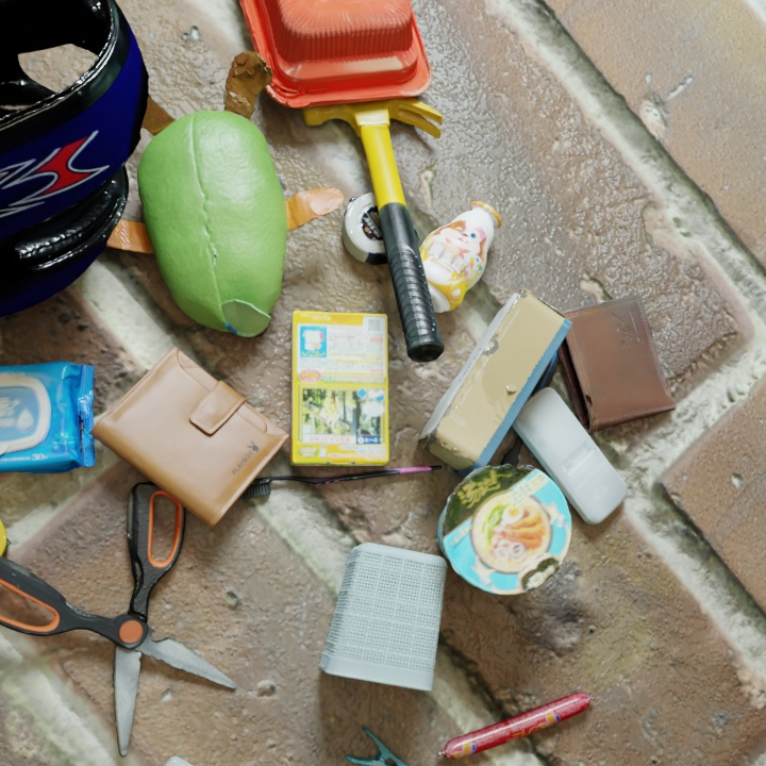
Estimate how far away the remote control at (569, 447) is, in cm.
93.3
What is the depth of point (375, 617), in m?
0.799
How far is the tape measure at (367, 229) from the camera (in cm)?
92.4
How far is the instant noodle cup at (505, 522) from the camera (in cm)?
86.0
